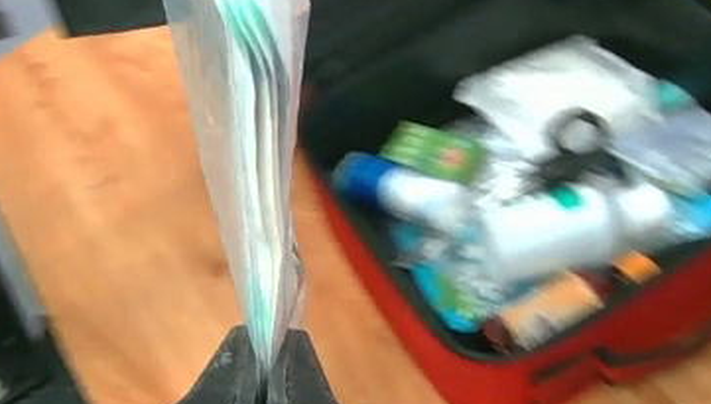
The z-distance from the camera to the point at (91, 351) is 55 centimeters.
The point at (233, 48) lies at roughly 13 centimeters from the camera.
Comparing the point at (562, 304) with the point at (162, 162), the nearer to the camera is the point at (562, 304).
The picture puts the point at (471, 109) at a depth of 58 centimeters.
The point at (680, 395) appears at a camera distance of 46 centimeters.
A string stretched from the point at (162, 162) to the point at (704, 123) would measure 37 centimeters.
